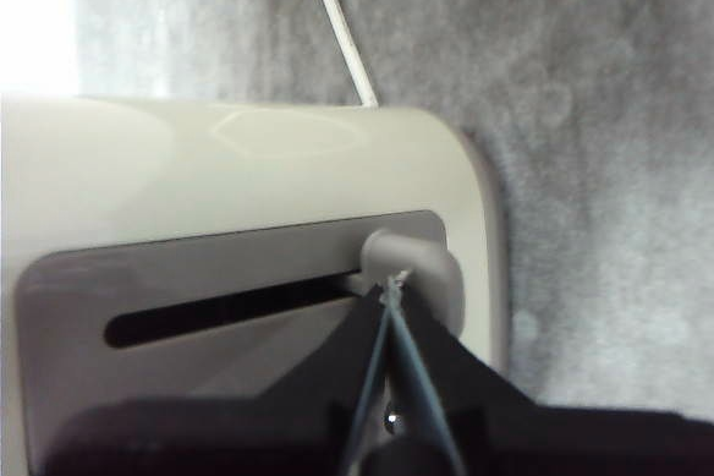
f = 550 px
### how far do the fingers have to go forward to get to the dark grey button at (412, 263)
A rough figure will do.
1 cm.

